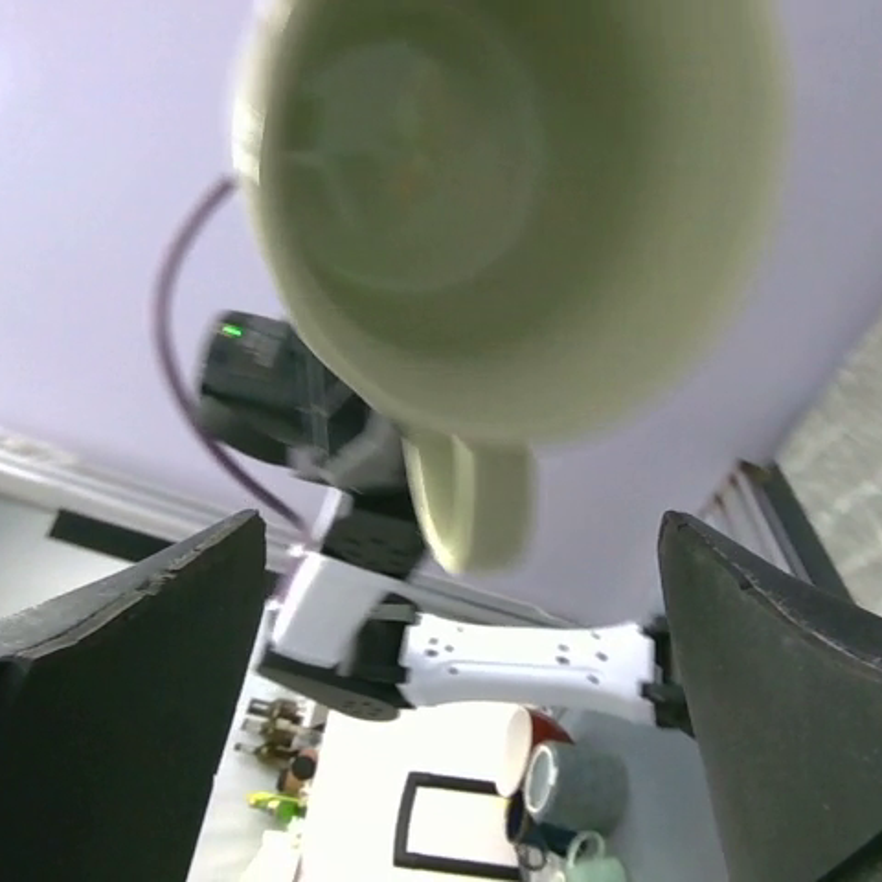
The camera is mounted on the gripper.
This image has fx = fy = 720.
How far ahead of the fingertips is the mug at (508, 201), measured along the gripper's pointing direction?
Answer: 7.5 centimeters more.
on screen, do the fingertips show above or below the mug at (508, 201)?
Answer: The fingertips appear below the mug at (508, 201) in the image.
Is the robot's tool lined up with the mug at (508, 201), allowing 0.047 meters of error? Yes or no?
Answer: Yes.
